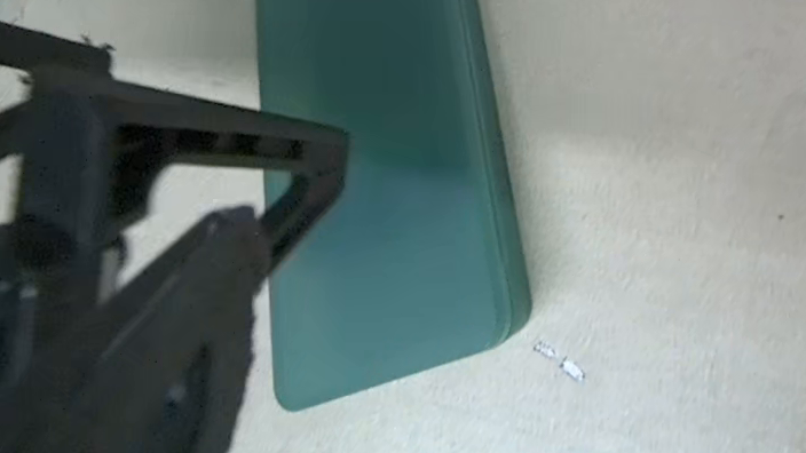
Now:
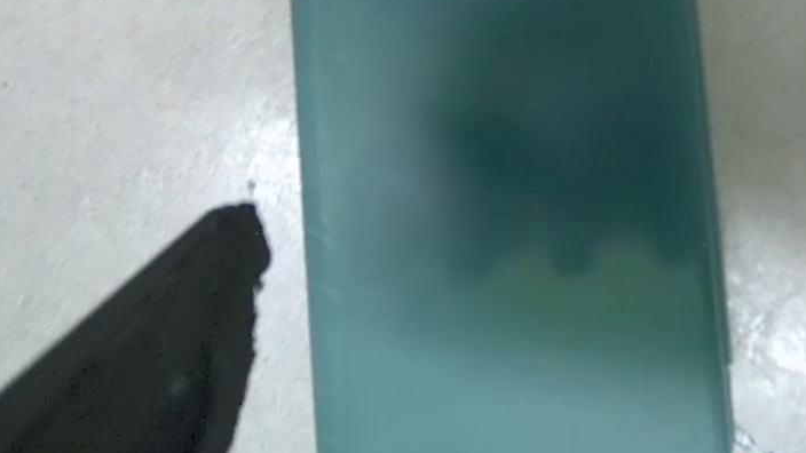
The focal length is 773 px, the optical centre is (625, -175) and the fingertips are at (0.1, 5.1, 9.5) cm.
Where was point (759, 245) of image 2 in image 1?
[544, 209]
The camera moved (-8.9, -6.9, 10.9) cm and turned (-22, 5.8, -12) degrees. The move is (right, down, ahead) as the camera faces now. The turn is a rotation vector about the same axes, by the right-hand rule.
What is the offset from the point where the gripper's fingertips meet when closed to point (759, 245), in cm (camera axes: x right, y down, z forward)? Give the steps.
Match in image 1: (544, 209)
Lens distortion: small
Without the rotation = (544, 209) rotated by (22, -5.8, 12) degrees = (433, -140)
Shift in y = -140 - 245 = -385 px
Pixels from centre = -140 - (-175) = 35 px
Depth = (focal length × move down - pixels from centre × move ahead) / shift = (773 × (-6.9) - 35 × 10.9) / (-385) = (-5333.7 - 381.5) / (-385) = -5715.2 / (-385) = 14.8 cm
Right of the camera ≈ 2.6 cm
Down from the camera ≈ 7.5 cm
From the fingertips = (right, down, depth) - fingertips = (2.6, 7.5, 14.8) - (0.1, 5.1, 9.5) = (2.5, 2.4, 5.3) cm
Is that point where the fingertips would close? no
